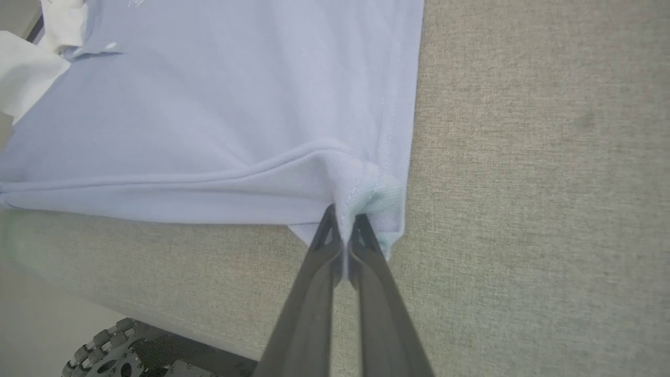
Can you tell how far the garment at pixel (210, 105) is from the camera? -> The distance from the camera to the garment at pixel (210, 105) is 185 millimetres.
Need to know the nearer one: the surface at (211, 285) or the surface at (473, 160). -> Checking the surface at (211, 285) against the surface at (473, 160), the one with less depth is the surface at (473, 160).
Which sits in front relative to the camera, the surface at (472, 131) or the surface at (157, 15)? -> From the camera's viewpoint, the closer of the surface at (472, 131) and the surface at (157, 15) is the surface at (472, 131).
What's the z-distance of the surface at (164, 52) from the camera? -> The estimated depth of the surface at (164, 52) from the camera is 211 millimetres.
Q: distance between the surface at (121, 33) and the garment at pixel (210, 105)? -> A string stretched from the surface at (121, 33) to the garment at pixel (210, 105) would measure 157 millimetres.
